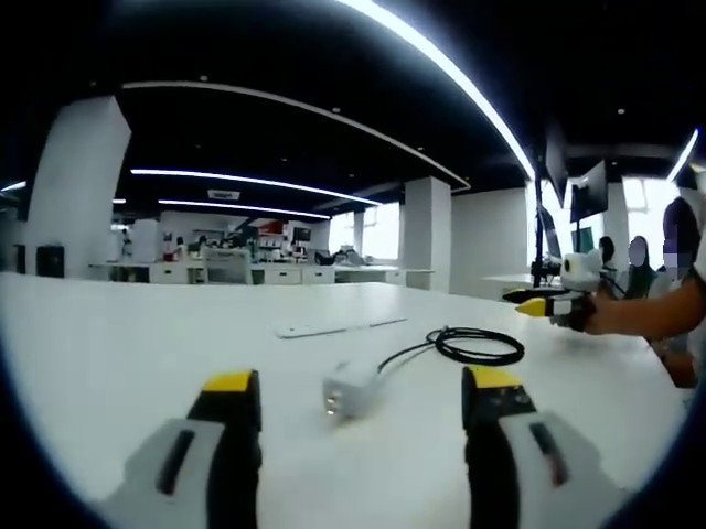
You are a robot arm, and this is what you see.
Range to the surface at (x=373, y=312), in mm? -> approximately 581 mm
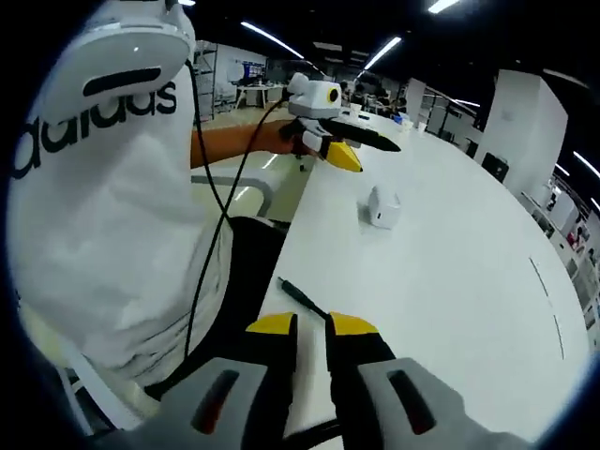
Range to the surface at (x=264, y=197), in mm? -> approximately 458 mm
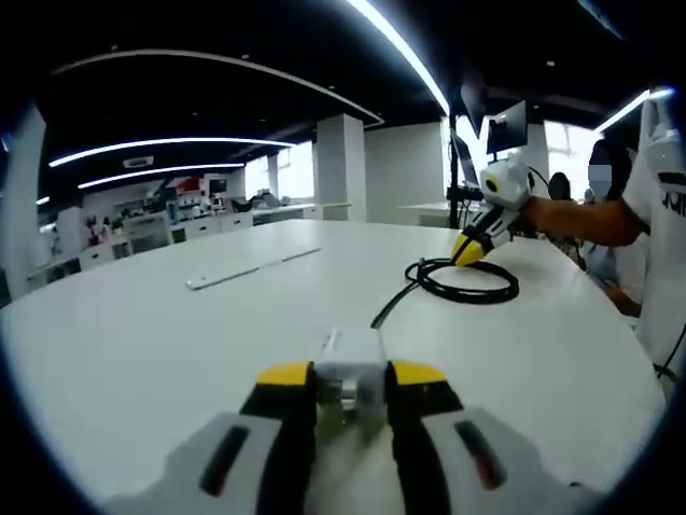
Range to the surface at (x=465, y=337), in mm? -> approximately 169 mm
